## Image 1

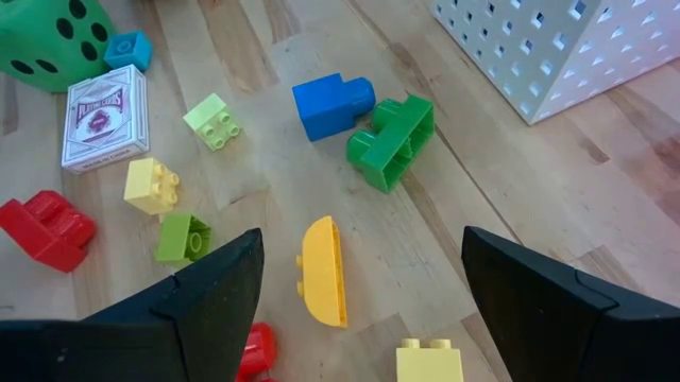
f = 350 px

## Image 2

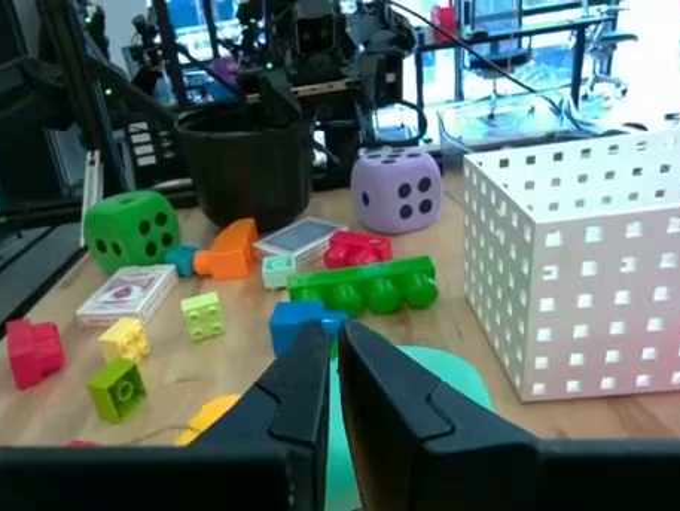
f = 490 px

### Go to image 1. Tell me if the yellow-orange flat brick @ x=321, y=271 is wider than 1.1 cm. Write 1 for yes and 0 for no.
1

